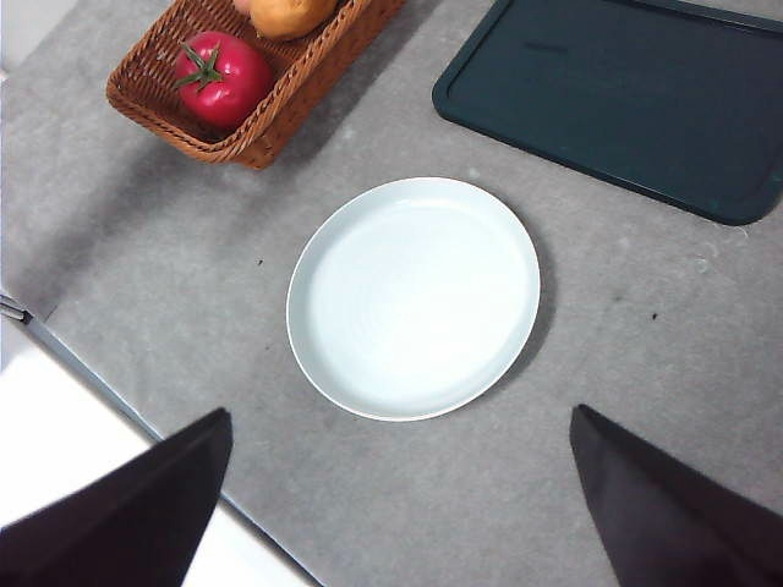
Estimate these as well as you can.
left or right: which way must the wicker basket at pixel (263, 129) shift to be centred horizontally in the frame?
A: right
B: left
A: right
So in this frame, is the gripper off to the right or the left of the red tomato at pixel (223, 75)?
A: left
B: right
B: right
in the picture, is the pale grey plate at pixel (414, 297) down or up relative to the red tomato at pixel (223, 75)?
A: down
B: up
A: down
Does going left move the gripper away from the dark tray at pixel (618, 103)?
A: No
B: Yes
B: Yes
